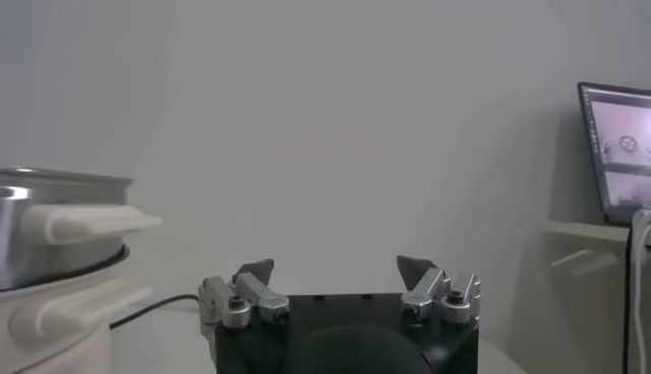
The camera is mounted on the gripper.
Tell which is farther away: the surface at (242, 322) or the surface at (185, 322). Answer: the surface at (185, 322)
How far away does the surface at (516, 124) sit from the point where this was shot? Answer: 24.2 inches
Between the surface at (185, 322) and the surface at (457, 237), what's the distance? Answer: 19.1 inches
